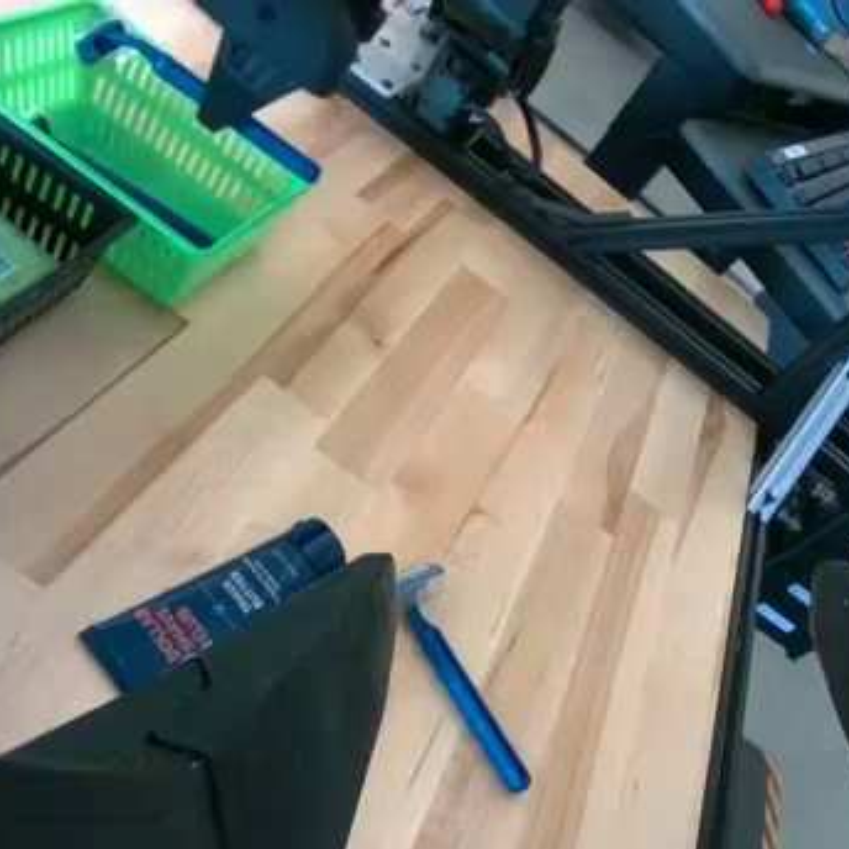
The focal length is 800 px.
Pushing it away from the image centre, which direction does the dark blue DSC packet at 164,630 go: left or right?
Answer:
left
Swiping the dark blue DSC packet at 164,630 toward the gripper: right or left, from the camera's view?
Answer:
right
